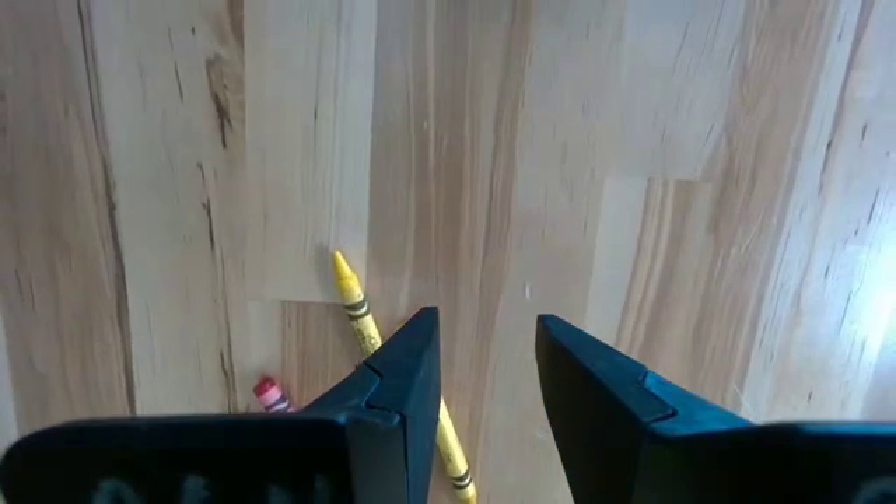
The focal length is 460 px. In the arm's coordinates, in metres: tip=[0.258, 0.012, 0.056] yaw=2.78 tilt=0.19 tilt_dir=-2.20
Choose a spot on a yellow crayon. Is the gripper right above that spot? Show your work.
Yellow crayon: at (359, 314)
Going straight down, the gripper lands at: (474, 270)
Gap right in the picture: about -0.044 m
Gap up in the picture: about -0.017 m
Picture right, in the arm's axes = (cos(yaw), sin(yaw)) = (cos(2.78), sin(2.78)) = (-0.935, 0.354)
Picture up, in the arm's axes = (-sin(yaw), cos(yaw)) = (-0.354, -0.935)
Move = gap right * picture right + gap up * picture up = -0.044 * (-0.935, 0.354) + (-0.017) * (-0.354, -0.935) = (0.047, 0.000) m
Goal = tip + move = (0.258, 0.012) + (0.047, 0.000) = (0.305, 0.012) m
Distance to move = sqrt(0.047^2 + 0.000^2) = 0.047 m
Lined up (within 0.02 m)? 0.047 >= 0.02, so no
